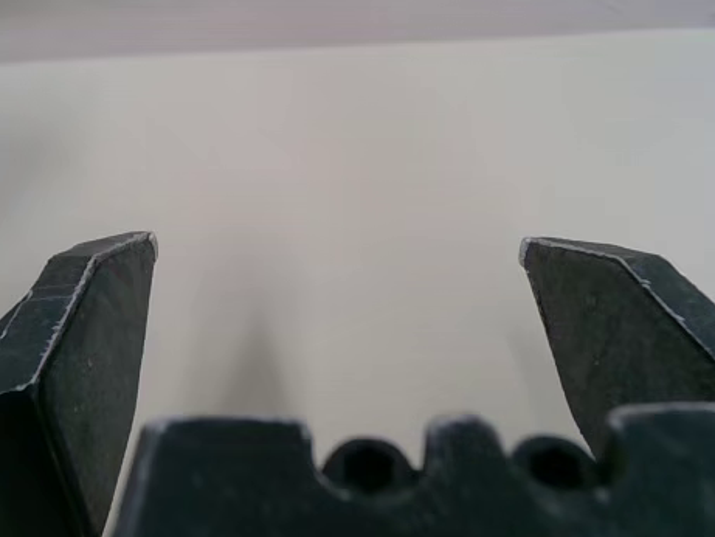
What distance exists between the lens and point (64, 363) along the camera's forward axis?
0.201 feet

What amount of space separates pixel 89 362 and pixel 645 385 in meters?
0.064

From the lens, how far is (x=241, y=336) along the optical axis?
0.145 m

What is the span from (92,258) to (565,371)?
0.227 feet

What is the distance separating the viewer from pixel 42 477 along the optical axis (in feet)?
0.200

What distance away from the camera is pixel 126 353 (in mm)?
82

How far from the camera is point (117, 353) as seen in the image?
0.256 ft

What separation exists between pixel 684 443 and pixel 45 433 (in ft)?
0.191

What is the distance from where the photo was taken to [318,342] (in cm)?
14.8

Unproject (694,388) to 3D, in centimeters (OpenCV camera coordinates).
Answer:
(3.5, 1.3, 6.8)

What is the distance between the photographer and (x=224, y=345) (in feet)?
0.469

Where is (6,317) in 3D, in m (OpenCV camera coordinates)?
(-0.039, 0.005, 0.064)

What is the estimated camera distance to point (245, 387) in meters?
0.137

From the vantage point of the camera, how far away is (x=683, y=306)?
0.237ft

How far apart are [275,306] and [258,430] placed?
98 mm

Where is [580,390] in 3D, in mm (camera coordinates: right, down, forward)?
(31, 17, 90)
